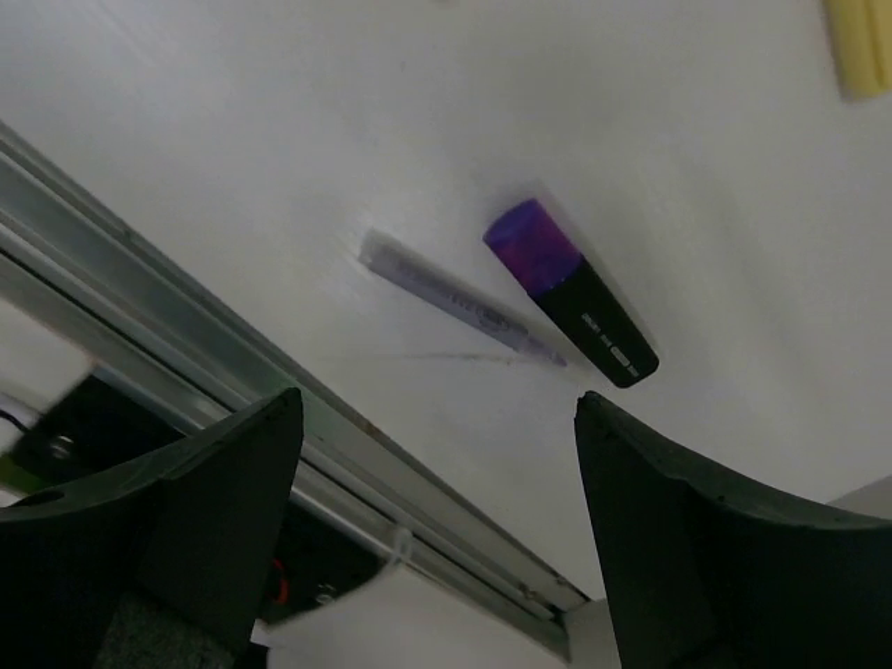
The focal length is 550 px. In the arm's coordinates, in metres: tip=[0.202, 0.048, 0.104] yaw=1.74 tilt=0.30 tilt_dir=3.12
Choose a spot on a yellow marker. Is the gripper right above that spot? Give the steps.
Yellow marker: at (864, 42)
Spot straight below the gripper: (432, 255)
Error right in the picture ≈ 0.143 m
Error up in the picture ≈ 0.080 m
Picture right, in the arm's axes = (cos(yaw), sin(yaw)) = (cos(1.74), sin(1.74)) = (-0.168, 0.986)
Picture up, in the arm's axes = (-sin(yaw), cos(yaw)) = (-0.986, -0.168)
Move = error right × picture right + error up × picture up = 0.143 × (-0.168, 0.986) + 0.080 × (-0.986, -0.168) = (-0.103, 0.128) m
Goal = tip + move = (0.202, 0.048) + (-0.103, 0.128) = (0.099, 0.176) m
Distance to move = √((-0.103)² + 0.128²) = 0.164 m
Lined up (within 0.02 m)? 0.164 ≥ 0.02, so no
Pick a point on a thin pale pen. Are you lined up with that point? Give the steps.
Thin pale pen: at (460, 296)
Spot straight below the gripper: (432, 255)
Error right in the picture ≈ 0.011 m
Error up in the picture ≈ -0.018 m
Picture right, in the arm's axes = (cos(yaw), sin(yaw)) = (cos(1.74), sin(1.74)) = (-0.168, 0.986)
Picture up, in the arm's axes = (-sin(yaw), cos(yaw)) = (-0.986, -0.168)
Move = error right × picture right + error up × picture up = 0.011 × (-0.168, 0.986) + (-0.018) × (-0.986, -0.168) = (0.016, 0.014) m
Goal = tip + move = (0.202, 0.048) + (0.016, 0.014) = (0.218, 0.062) m
Distance to move = √(0.016² + 0.014²) = 0.021 m
Lined up (within 0.02 m)? 0.021 ≥ 0.02, so no
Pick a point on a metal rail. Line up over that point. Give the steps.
Metal rail: at (187, 304)
Spot straight below the gripper: (432, 255)
Error right in the picture ≈ -0.108 m
Error up in the picture ≈ -0.023 m
Picture right, in the arm's axes = (cos(yaw), sin(yaw)) = (cos(1.74), sin(1.74)) = (-0.168, 0.986)
Picture up, in the arm's axes = (-sin(yaw), cos(yaw)) = (-0.986, -0.168)
Move = error right × picture right + error up × picture up = -0.108 × (-0.168, 0.986) + (-0.023) × (-0.986, -0.168) = (0.041, -0.103) m
Goal = tip + move = (0.202, 0.048) + (0.041, -0.103) = (0.243, -0.055) m
Distance to move = √(0.041² + (-0.103)²) = 0.111 m
Lined up before moving (within 0.02 m)? 0.111 ≥ 0.02, so no
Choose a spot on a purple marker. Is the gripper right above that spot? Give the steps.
Purple marker: at (572, 293)
Spot straight below the gripper: (432, 255)
Error right in the picture ≈ 0.056 m
Error up in the picture ≈ -0.011 m
Picture right, in the arm's axes = (cos(yaw), sin(yaw)) = (cos(1.74), sin(1.74)) = (-0.168, 0.986)
Picture up, in the arm's axes = (-sin(yaw), cos(yaw)) = (-0.986, -0.168)
Move = error right × picture right + error up × picture up = 0.056 × (-0.168, 0.986) + (-0.011) × (-0.986, -0.168) = (0.001, 0.057) m
Goal = tip + move = (0.202, 0.048) + (0.001, 0.057) = (0.203, 0.105) m
Distance to move = √(0.001² + 0.057²) = 0.057 m
Lined up (within 0.02 m)? 0.057 ≥ 0.02, so no
